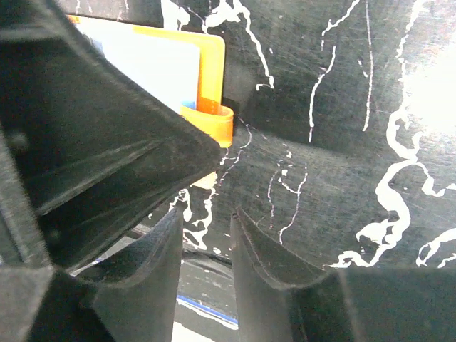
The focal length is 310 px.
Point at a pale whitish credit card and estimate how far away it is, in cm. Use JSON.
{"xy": [157, 60], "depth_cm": 19.4}
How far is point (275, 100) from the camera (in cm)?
17.8
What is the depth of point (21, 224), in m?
0.070
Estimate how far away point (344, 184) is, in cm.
18.9
